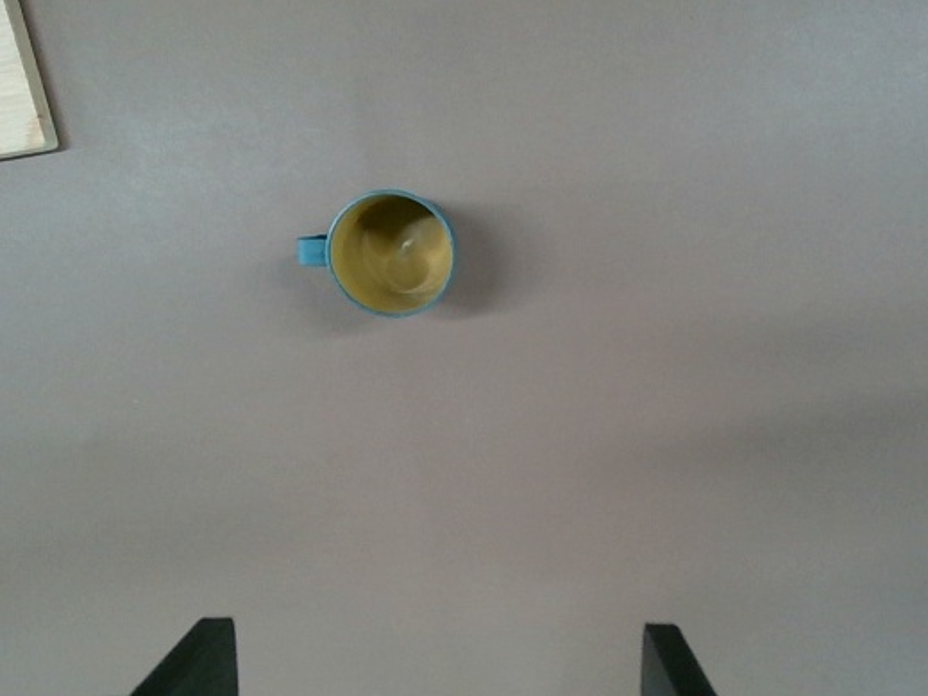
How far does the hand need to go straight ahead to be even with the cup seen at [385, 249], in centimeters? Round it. That'd be 39 cm.
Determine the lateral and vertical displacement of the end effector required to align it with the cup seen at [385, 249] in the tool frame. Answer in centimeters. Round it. The sideways and vertical offset from the gripper's axis to the cup seen at [385, 249] is 7 cm to the left and 12 cm up.
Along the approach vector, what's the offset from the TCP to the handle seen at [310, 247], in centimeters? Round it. About 31 cm along the axis.
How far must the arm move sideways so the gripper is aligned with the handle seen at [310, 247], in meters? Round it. From here, 0.11 m to the left.
